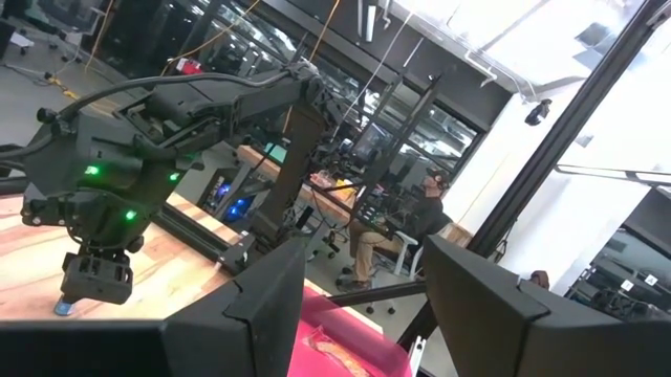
Along the camera's viewing axis, the surface at (644, 108) is 3.16 m out.
From where the picture was taken, the surface at (206, 26) is about 4.82 m away.
The camera sees the surface at (231, 87) at a depth of 0.42 m.
With the surface at (57, 159) set to zero depth, the surface at (532, 40) sits at 3.21 m.
The distance between the camera and the surface at (56, 292) comes out to 0.44 m.
From the lens, the surface at (560, 67) is about 3.60 m away.
The direct distance between the surface at (206, 26) and the surface at (57, 159) works out to 5.36 m.
